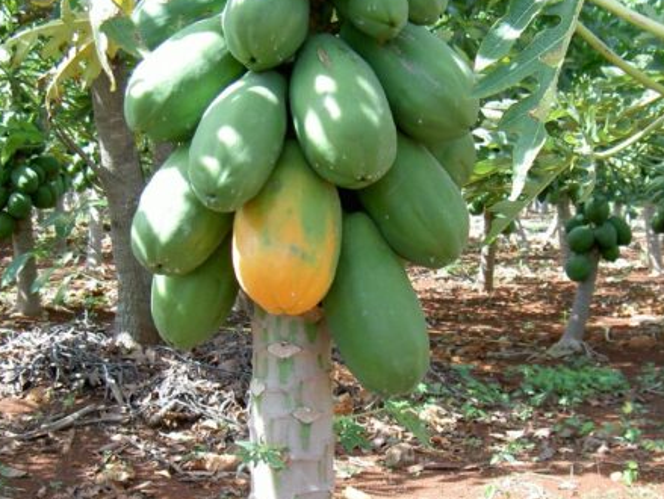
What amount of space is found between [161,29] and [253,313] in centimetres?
52

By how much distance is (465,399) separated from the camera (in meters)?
6.60

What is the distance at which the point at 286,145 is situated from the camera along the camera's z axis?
1.50 m

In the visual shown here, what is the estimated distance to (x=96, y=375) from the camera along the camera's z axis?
586 centimetres

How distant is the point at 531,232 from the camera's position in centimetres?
2458

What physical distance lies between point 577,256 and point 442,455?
432 centimetres

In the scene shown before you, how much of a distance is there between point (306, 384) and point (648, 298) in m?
13.2

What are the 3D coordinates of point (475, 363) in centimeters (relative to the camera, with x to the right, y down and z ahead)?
(128, 102, 822)

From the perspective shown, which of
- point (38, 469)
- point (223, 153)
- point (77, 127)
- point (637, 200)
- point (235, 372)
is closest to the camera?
point (223, 153)

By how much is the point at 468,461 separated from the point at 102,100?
323cm

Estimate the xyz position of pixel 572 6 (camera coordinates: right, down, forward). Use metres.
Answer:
(0.41, -0.41, 1.59)

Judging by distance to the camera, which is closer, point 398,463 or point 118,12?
point 118,12

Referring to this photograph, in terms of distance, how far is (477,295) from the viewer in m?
13.6

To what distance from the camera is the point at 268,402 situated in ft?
5.02

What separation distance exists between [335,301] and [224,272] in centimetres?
21

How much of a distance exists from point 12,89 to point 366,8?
5.84 m

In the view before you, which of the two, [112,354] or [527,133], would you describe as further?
[112,354]

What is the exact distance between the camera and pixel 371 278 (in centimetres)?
147

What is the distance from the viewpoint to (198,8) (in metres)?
1.61

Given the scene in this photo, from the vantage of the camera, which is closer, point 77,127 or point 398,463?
point 398,463

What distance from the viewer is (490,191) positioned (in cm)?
334

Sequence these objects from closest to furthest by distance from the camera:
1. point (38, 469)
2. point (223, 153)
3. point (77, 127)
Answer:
point (223, 153) → point (38, 469) → point (77, 127)

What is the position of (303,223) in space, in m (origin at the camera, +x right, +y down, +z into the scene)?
(-0.04, -0.04, 1.42)
